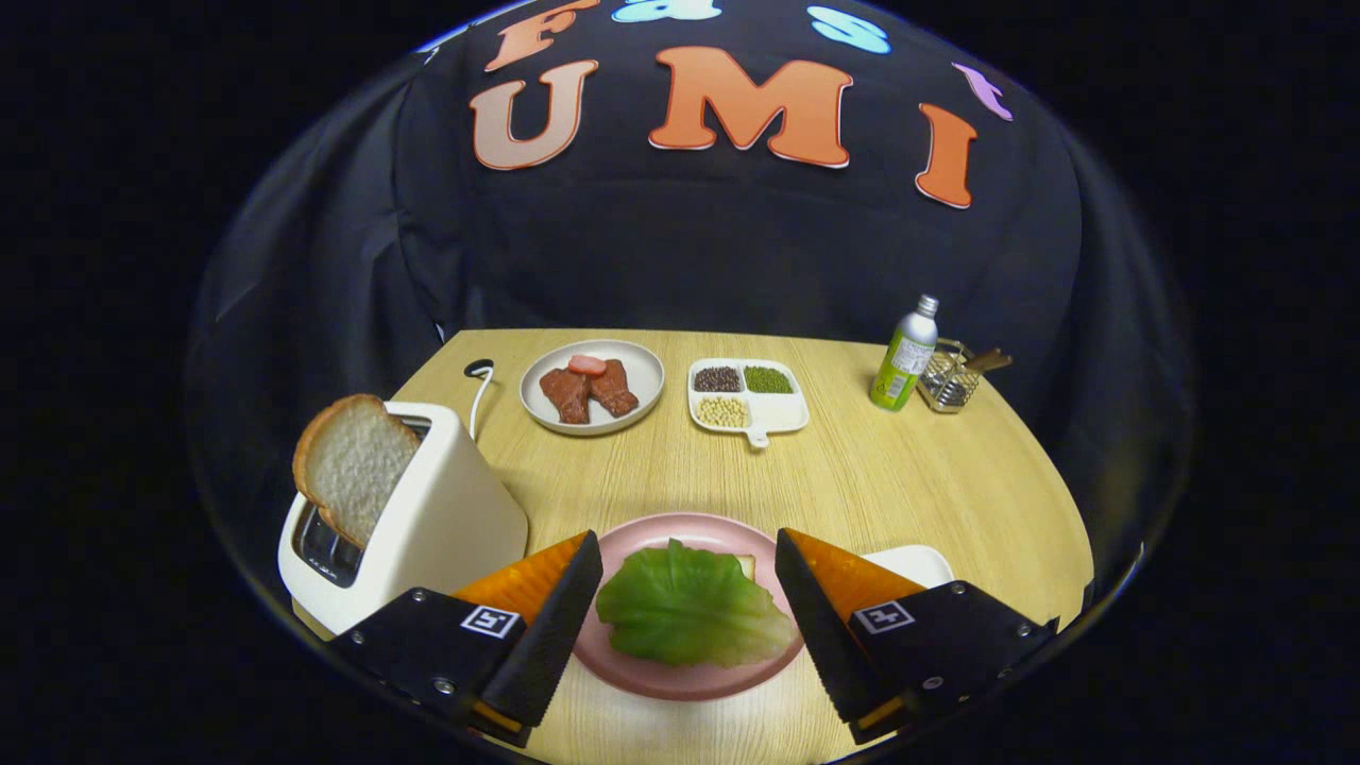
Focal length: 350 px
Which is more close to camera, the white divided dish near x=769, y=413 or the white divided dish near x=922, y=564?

the white divided dish near x=922, y=564

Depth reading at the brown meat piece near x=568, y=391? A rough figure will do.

17in

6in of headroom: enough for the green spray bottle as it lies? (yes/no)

no

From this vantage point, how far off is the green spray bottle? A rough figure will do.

16in

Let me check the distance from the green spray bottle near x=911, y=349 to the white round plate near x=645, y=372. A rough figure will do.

15in

